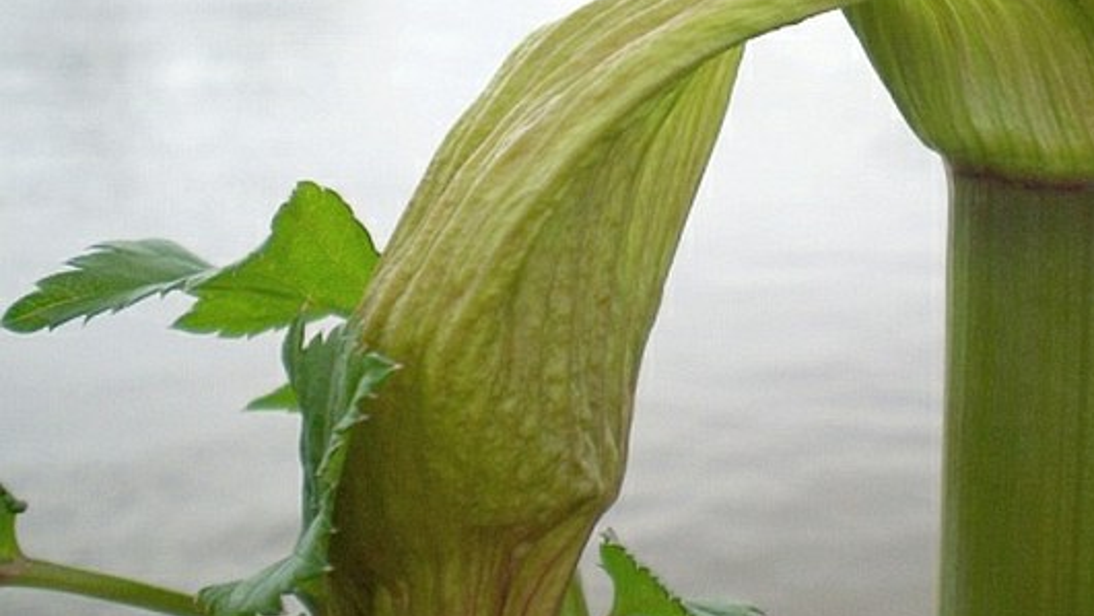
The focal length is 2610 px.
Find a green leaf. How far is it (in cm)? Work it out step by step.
Position in the image: (322, 460)
Endpoints: (262, 614), (355, 322)
Apparent size = √((355 - 262)² + (614 - 322)²) = 306 px
True size ≈ 2.9 cm
Depth = focal length · true size / apparent size = 2610 · 2.9 / 306 = 24.7 cm
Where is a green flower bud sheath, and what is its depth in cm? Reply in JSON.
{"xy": [598, 258], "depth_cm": 24.8}
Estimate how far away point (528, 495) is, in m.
0.244
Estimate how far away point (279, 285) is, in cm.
29.4
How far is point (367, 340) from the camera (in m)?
0.244
